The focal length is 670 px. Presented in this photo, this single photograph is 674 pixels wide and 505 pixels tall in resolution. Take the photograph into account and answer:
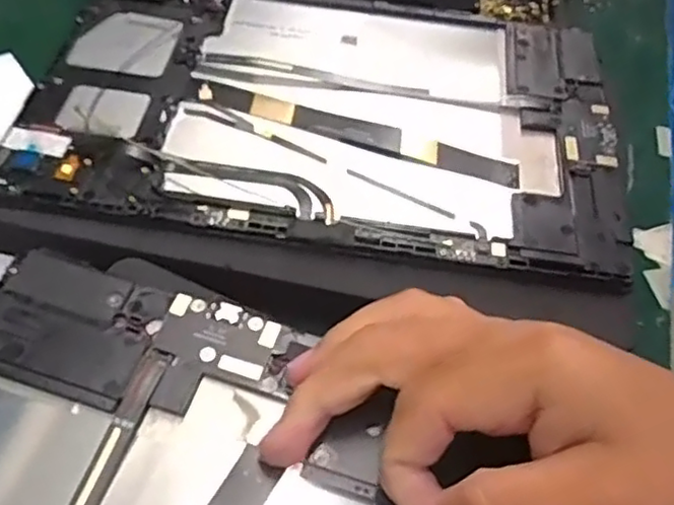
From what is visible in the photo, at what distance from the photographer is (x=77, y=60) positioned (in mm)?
288

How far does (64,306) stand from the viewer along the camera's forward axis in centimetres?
21.5

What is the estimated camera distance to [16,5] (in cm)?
33.8

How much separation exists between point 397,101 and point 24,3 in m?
0.199

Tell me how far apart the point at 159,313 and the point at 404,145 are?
0.389 ft

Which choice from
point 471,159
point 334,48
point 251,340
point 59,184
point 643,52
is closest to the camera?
point 251,340

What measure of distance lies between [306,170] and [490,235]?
75 mm

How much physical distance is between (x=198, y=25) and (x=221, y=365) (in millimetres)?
174

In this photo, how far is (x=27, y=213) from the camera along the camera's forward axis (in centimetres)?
23.8

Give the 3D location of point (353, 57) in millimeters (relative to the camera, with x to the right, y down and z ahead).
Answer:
(8, -88, 303)

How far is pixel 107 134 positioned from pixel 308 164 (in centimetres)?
7.9

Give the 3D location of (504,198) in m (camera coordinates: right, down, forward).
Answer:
(0.065, -0.021, 0.258)

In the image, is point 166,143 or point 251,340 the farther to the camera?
point 166,143

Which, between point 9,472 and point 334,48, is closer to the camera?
point 9,472

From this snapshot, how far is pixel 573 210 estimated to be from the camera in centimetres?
25.5

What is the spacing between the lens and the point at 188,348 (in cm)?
21.0

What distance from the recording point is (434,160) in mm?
268

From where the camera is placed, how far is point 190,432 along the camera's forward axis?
19.8 centimetres

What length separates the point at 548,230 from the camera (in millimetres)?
248

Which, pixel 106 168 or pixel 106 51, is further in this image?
pixel 106 51

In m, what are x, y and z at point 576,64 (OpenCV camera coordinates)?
(0.109, -0.086, 0.305)

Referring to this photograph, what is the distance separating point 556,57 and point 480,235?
0.372 ft

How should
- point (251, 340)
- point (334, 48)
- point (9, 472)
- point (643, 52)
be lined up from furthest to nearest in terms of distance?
point (643, 52) → point (334, 48) → point (251, 340) → point (9, 472)
